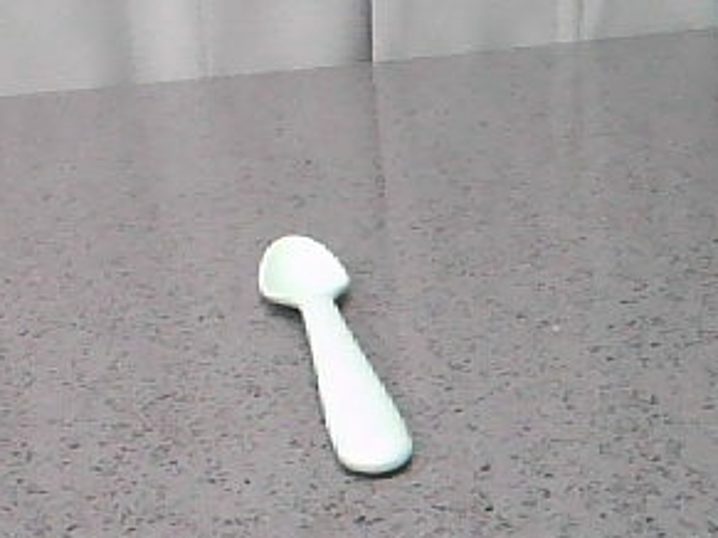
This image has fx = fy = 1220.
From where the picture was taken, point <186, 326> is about 44.0 centimeters away.
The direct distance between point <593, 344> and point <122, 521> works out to 16.8 centimeters.
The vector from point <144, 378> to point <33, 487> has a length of 6.7 centimeters.
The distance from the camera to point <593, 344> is 40.8 centimeters.
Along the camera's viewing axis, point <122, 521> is 32.7 centimeters out.
